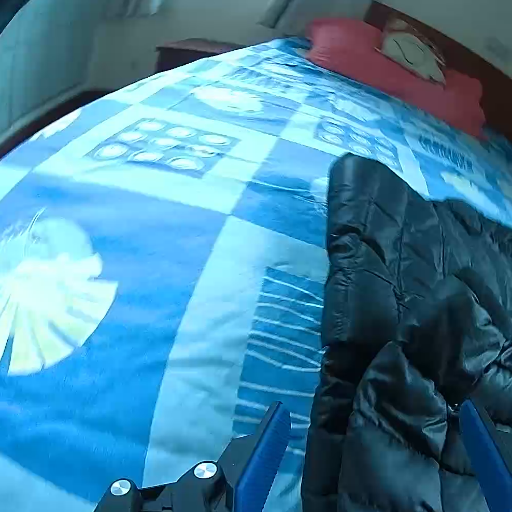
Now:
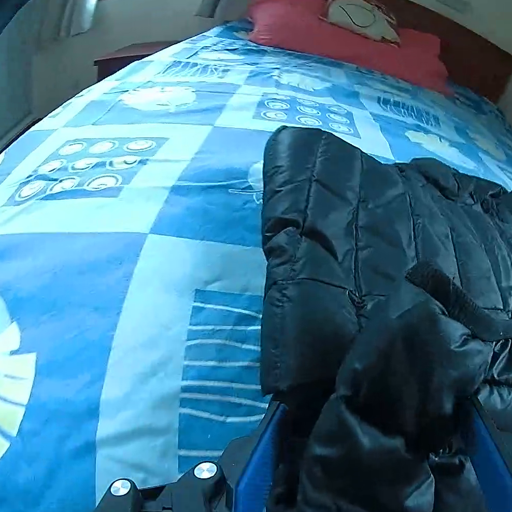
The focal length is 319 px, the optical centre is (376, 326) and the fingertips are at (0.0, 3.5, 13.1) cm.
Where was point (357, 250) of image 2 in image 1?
[400, 260]
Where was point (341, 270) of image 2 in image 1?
[388, 271]
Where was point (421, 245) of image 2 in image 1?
[447, 266]
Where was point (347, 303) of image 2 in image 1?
[392, 295]
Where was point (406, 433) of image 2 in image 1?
[437, 379]
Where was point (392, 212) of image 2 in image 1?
[428, 237]
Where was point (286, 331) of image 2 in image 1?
[348, 302]
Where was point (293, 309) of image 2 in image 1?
[354, 289]
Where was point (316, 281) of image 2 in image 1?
[371, 273]
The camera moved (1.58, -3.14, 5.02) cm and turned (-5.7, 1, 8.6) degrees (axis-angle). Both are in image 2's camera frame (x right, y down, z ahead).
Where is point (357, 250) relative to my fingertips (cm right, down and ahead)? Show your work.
In image 1: (400, 260)
Lens distortion: small
With the camera's turn undone = (400, 260) rotated by (5.7, -1, -8.6) degrees = (382, 224)
Parallax in y = 224 - 250 = -26 px
Pixels from centre = 224 - 326 = -102 px
Depth = (focal length × move down - pixels from centre × move ahead) / parallax = (319 × (-3.14) - (-102) × 5.02) / (-26) = (-1001.66 - (-512.04)) / (-26) = -489.62 / (-26) = 18.8 cm
Right of the camera = (x - centre x) × depth / focal length = (357 - 376) × 18.8 / 319 = -1.1 cm
Down from the camera = (y - centre y) × depth / focal length = (250 - 326) × 18.8 / 319 = -4.5 cm
Offset = (right, down, depth) - fingertips = (-1.1, -4.5, 18.8) - (0.0, 3.5, 13.1) = (-1.1, -8.0, 5.7) cm
If I closed now, would that point be between the fingertips? no
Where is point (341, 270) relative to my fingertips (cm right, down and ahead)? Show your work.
In image 1: (388, 271)
Lens distortion: small
With the camera's turn undone = (388, 271) rotated by (5.7, -1, -8.6) degrees = (372, 237)
Parallax in y = 237 - 270 = -33 px
Pixels from centre = 237 - 326 = -89 px
Depth = (focal length × move down - pixels from centre × move ahead) / parallax = (319 × (-3.14) - (-89) × 5.02) / (-33) = (-1001.66 - (-446.78)) / (-33) = -554.88 / (-33) = 16.8 cm
Right of the camera = (x - centre x) × depth / focal length = (341 - 376) × 16.8 / 319 = -1.8 cm
Down from the camera = (y - centre y) × depth / focal length = (270 - 326) × 16.8 / 319 = -2.9 cm
Offset = (right, down, depth) - fingertips = (-1.8, -2.9, 16.8) - (0.0, 3.5, 13.1) = (-1.8, -6.4, 3.7) cm
If I closed now, would that point be between the fingertips? no
